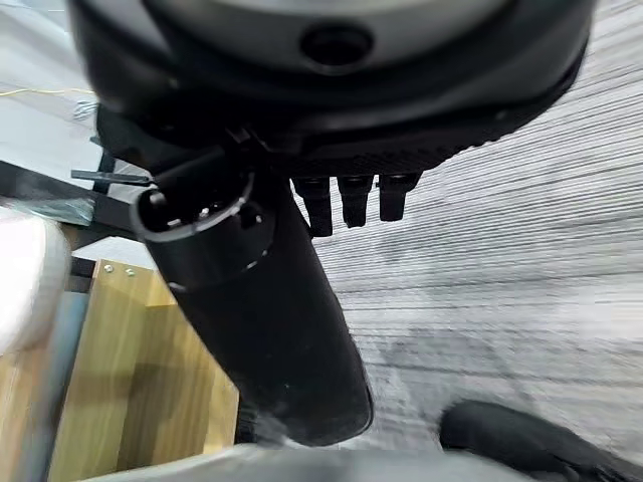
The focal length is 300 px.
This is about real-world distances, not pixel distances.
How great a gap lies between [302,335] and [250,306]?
0.054 ft

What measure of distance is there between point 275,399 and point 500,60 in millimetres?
82

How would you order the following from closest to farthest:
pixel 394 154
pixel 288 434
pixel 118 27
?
pixel 118 27
pixel 394 154
pixel 288 434

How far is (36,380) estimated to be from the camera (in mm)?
216

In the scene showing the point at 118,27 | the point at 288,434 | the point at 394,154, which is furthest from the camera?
the point at 288,434

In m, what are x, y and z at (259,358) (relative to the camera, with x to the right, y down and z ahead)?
(-0.014, 0.025, 0.069)

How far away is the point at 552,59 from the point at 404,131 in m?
0.022

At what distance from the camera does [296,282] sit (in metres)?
0.065

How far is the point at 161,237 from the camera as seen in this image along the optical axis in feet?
0.172

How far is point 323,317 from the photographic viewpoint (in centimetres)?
7.5

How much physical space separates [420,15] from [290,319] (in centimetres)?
5.7

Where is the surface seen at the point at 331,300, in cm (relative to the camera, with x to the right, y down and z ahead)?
(0.3, 1.3, 7.9)

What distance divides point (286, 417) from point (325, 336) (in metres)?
0.028

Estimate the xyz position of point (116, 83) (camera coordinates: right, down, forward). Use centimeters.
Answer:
(-3.1, -2.5, 4.7)

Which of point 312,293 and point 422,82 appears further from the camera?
point 312,293

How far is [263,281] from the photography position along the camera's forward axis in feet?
0.195

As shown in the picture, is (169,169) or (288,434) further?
(288,434)

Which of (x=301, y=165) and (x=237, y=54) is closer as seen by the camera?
(x=237, y=54)

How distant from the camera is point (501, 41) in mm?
40

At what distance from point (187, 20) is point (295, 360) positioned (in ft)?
0.219

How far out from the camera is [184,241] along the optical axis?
0.051m

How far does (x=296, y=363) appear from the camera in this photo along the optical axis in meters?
0.074

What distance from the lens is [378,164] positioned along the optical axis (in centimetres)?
6.5
